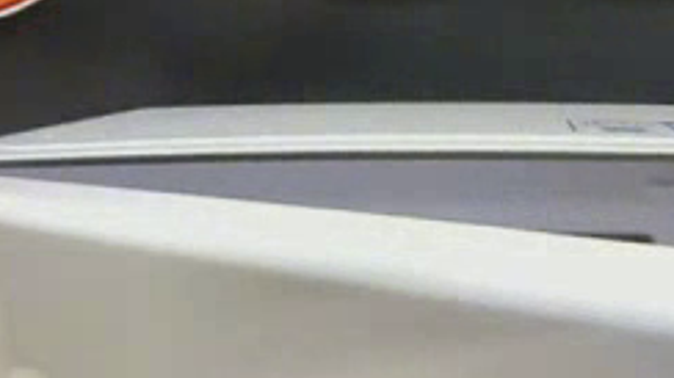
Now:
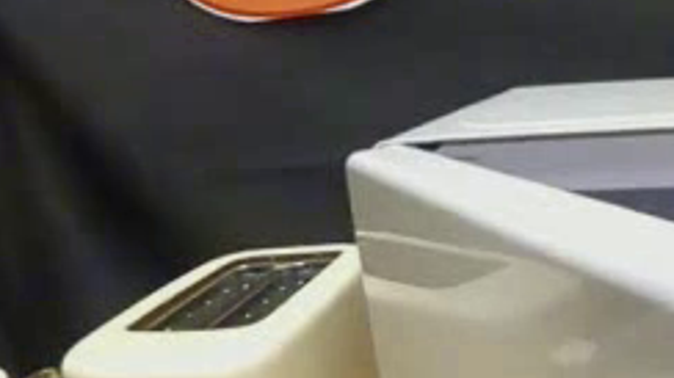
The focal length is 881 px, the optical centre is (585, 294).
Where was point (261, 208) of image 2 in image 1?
out of view
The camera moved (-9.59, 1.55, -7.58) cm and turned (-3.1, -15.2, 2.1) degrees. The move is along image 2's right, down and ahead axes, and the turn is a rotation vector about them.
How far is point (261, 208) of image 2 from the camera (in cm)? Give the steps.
In image 1: out of view, so can't triangulate
Depth by eye ≈ 74.8 cm
